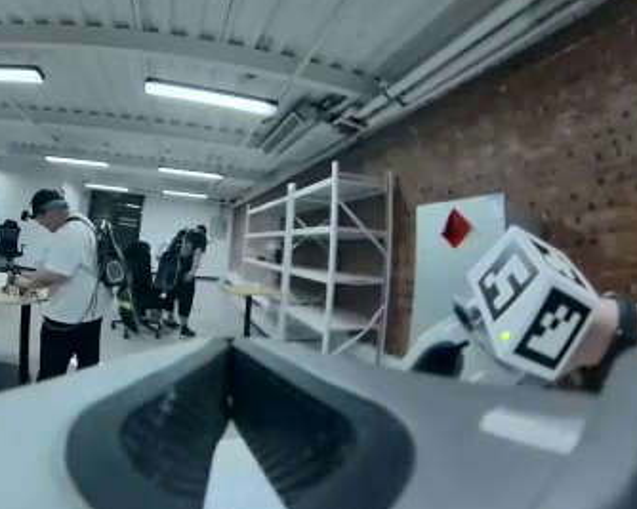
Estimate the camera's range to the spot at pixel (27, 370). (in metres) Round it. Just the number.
1.3
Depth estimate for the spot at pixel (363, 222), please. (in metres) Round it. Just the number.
3.1
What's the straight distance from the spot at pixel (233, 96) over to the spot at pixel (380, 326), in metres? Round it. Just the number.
2.3
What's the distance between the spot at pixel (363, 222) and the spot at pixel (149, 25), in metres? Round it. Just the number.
2.7
